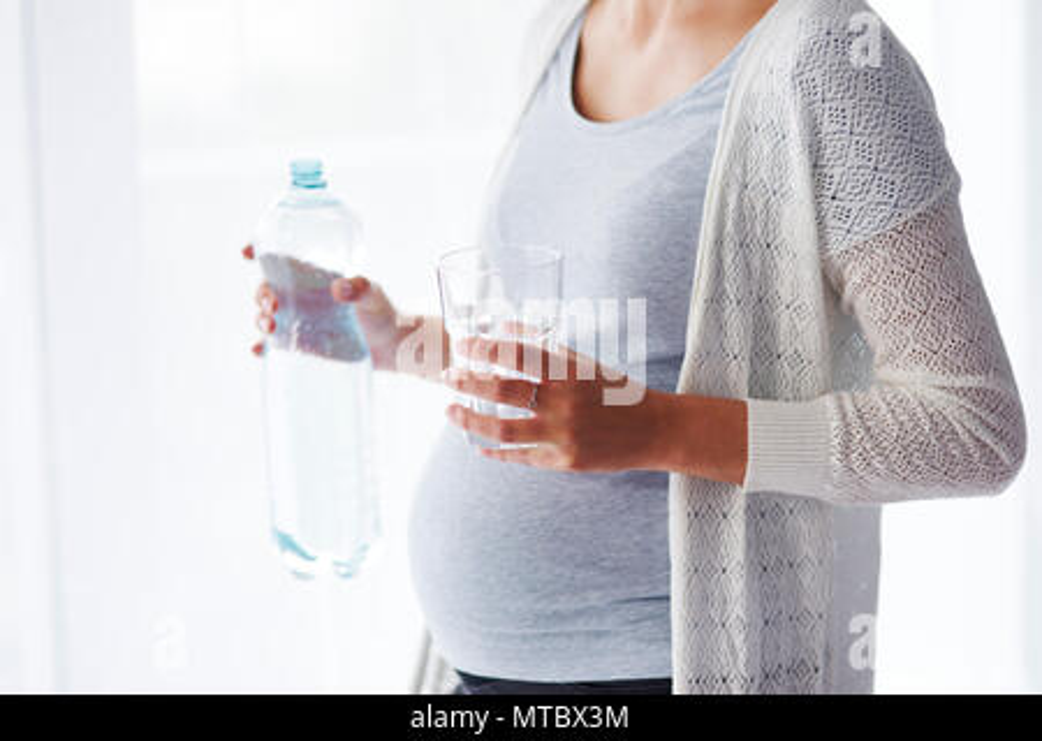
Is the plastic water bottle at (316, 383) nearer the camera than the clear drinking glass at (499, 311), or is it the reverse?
The clear drinking glass
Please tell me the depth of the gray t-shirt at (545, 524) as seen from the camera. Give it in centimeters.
Approx. 114.3 cm
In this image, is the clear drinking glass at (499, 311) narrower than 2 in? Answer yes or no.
No
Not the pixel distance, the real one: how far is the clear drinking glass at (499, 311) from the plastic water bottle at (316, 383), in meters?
Approx. 0.285 m
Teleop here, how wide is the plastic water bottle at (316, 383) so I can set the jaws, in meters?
Approx. 0.087 m
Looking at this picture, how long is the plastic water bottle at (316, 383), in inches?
Approx. 13.2 in
